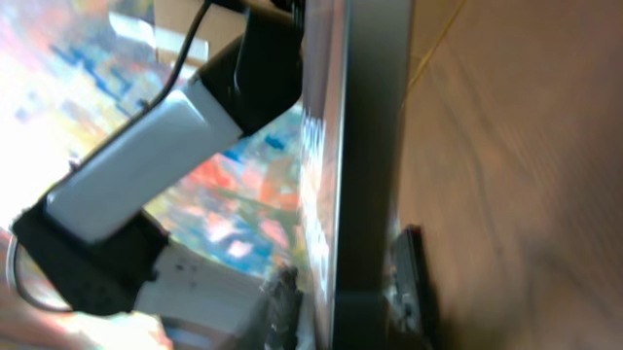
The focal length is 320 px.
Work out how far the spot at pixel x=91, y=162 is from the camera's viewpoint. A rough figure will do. 24 cm.
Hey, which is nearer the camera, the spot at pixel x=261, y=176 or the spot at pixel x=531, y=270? The spot at pixel x=531, y=270.
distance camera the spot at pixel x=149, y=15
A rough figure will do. 74 cm.
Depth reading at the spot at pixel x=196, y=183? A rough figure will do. 109 cm.
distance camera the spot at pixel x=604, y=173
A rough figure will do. 26 cm.
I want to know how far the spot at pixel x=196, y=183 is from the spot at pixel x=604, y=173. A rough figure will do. 105 cm.
